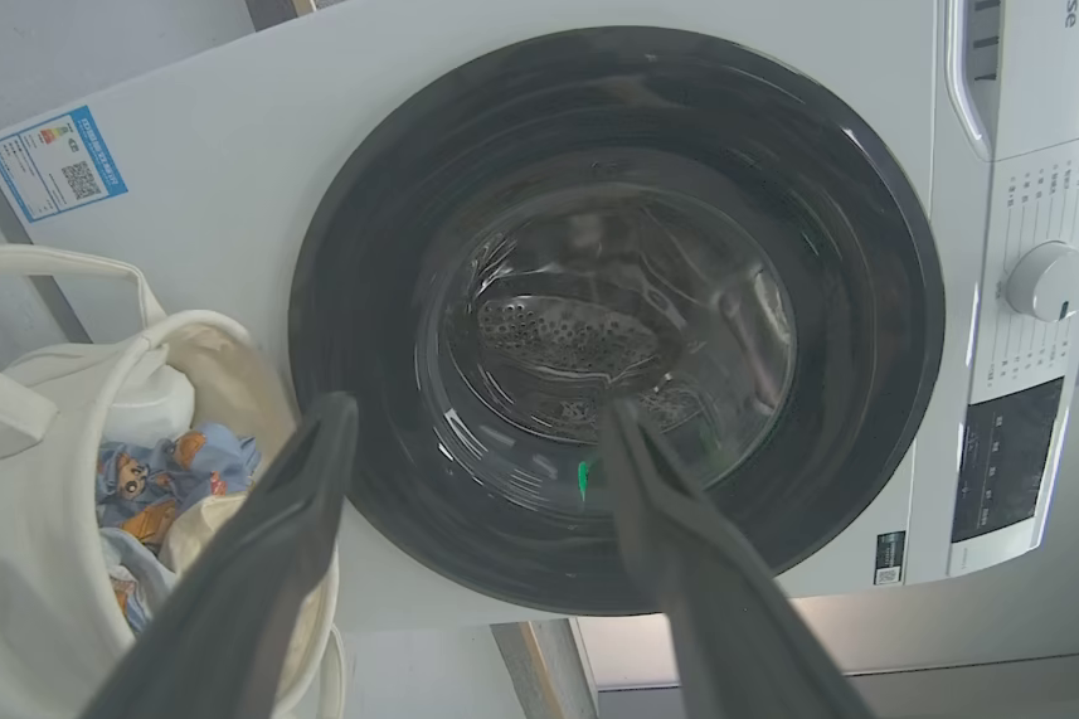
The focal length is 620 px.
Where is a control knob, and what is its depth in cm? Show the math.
Location: (1045, 280)
Edge pixels: (1039, 318), (1064, 243)
Span in the image = sqrt((1064 - 1039)^2 + (318 - 243)^2) = 79 px
Physical span: about 5.7 cm
Depth = focal length * physical span / span in the image = 620 * 5.7 / 79 = 44.7 cm
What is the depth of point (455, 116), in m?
0.41
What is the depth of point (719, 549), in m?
0.07
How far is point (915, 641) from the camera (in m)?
1.75
